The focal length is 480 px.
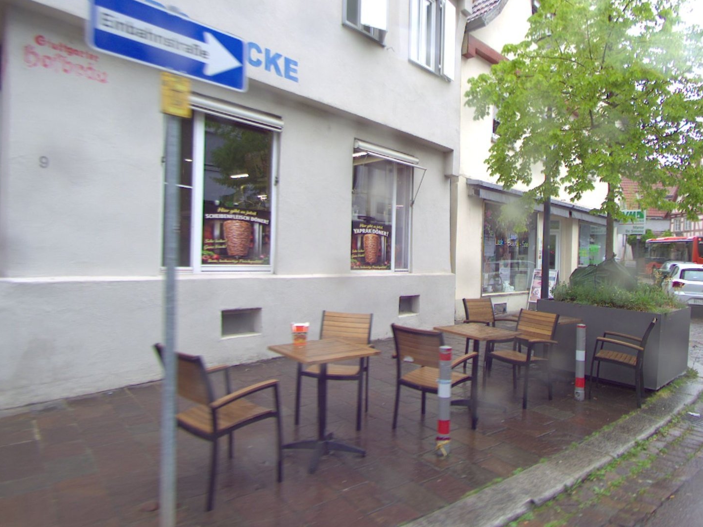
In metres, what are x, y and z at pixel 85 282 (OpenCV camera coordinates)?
(-2.56, 0.18, 4.95)

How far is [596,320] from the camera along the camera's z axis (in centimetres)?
548

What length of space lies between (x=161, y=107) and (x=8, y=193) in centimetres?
295

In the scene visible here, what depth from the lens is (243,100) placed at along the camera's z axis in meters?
2.79

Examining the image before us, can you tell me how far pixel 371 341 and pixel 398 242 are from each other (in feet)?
6.01

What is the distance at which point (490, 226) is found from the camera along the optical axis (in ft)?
39.6

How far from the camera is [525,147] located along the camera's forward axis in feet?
18.1

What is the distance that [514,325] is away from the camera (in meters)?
5.27

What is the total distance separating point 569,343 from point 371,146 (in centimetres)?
422

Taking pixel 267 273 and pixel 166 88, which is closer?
pixel 166 88

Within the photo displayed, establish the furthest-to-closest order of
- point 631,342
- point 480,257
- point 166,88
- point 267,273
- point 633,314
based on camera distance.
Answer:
point 480,257 → point 267,273 → point 633,314 → point 631,342 → point 166,88

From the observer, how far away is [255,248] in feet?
21.4

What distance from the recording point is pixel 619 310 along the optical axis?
5432mm

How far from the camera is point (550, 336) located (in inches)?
201

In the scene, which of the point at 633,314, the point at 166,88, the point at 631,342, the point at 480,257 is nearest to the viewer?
the point at 166,88

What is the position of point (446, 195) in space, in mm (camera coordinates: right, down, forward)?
(1985, -1348, 9913)

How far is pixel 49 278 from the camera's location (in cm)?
478

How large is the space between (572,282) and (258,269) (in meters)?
4.17

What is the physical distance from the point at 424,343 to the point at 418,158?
10.8 feet

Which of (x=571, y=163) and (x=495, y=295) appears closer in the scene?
(x=571, y=163)

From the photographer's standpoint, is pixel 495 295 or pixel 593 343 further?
pixel 495 295

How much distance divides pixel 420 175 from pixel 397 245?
1352 mm

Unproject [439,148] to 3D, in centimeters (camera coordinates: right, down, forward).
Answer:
(171, -216, 932)
